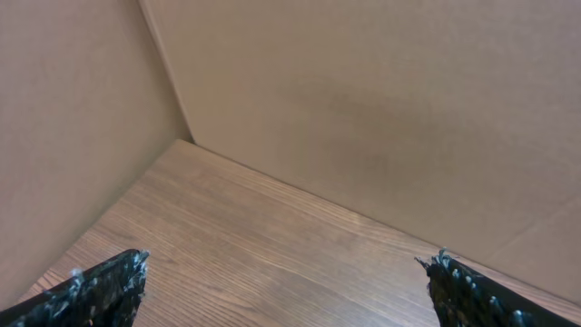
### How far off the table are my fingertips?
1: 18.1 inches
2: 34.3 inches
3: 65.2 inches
1

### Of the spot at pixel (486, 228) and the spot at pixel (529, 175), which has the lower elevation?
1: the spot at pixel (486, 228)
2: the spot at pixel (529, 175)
1

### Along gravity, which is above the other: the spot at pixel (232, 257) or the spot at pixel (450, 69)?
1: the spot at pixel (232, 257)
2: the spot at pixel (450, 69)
2

